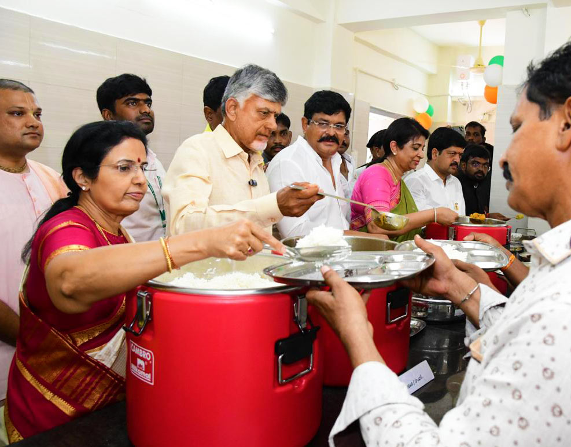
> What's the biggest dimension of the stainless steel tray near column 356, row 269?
0.35m
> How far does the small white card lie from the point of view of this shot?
1.78m
